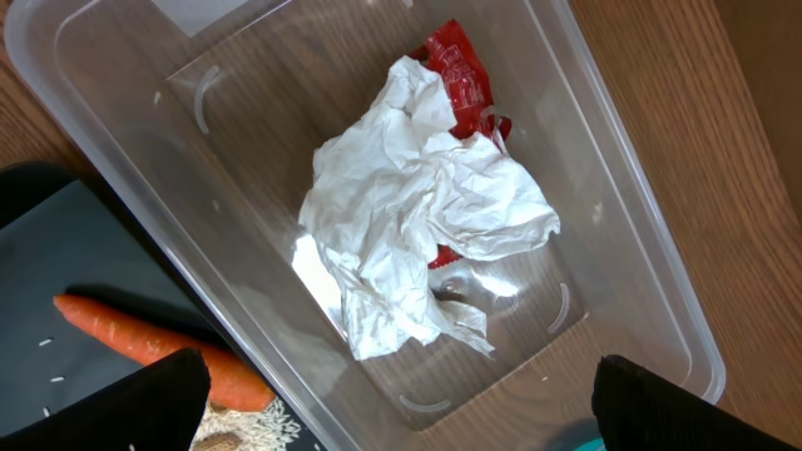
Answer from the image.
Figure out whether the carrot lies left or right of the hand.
left
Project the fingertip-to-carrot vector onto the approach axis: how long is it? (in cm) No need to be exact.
11
